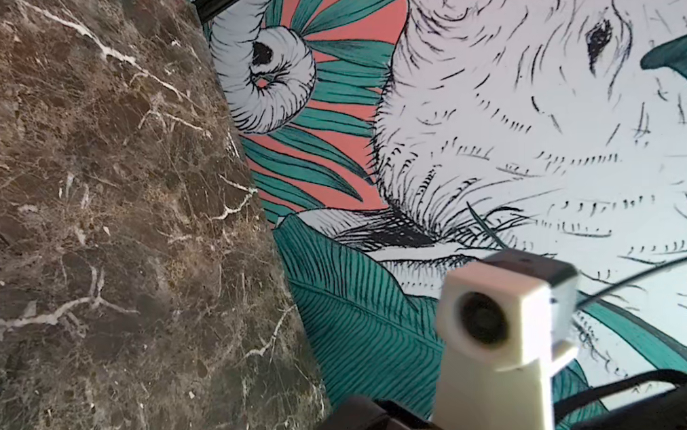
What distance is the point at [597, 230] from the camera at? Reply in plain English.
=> That's 0.689 m.
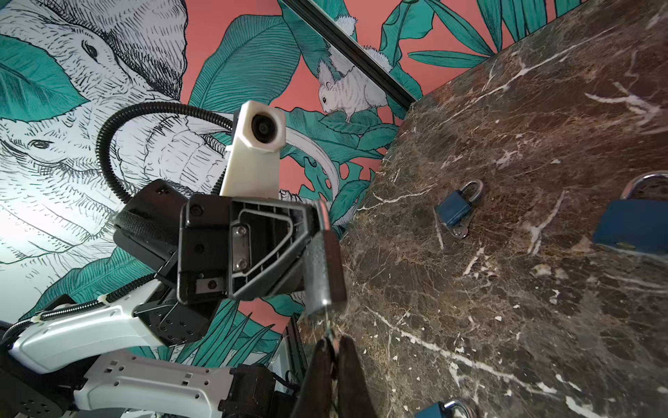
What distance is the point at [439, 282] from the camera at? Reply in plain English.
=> That's 0.319 m.
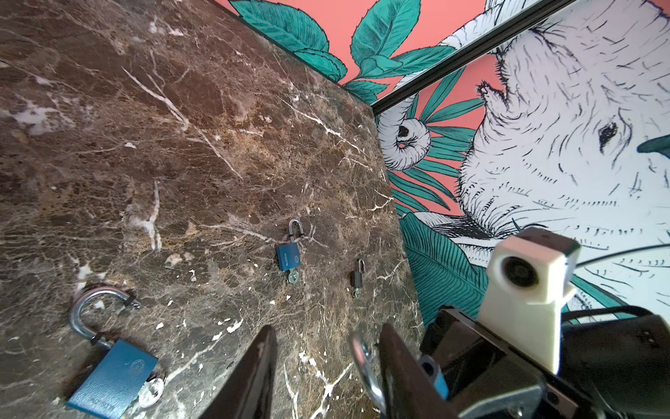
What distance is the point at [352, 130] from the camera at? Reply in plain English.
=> That's 0.642 m.
